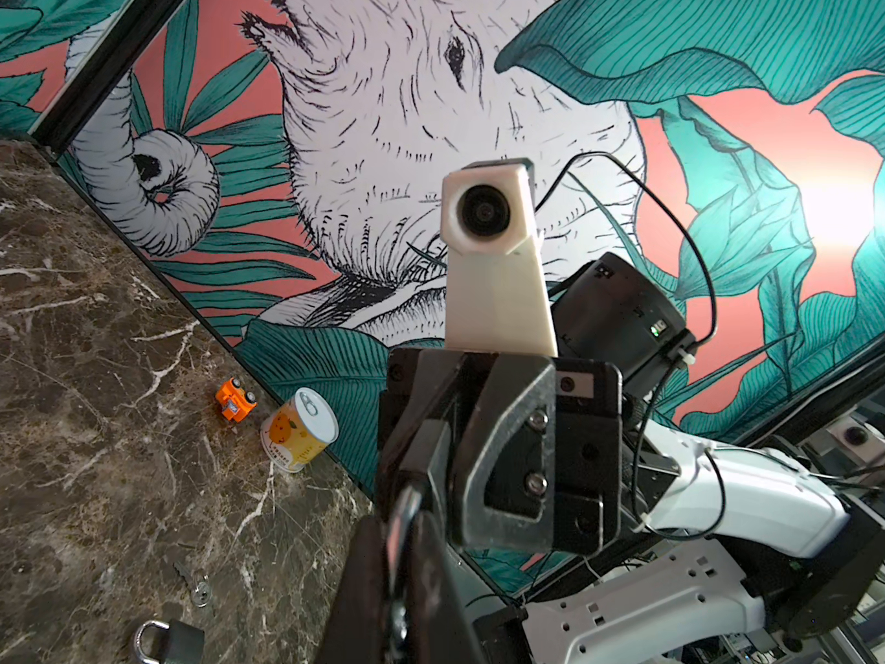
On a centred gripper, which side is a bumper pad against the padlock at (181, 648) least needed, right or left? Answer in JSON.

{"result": "right"}

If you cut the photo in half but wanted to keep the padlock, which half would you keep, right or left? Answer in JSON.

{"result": "left"}

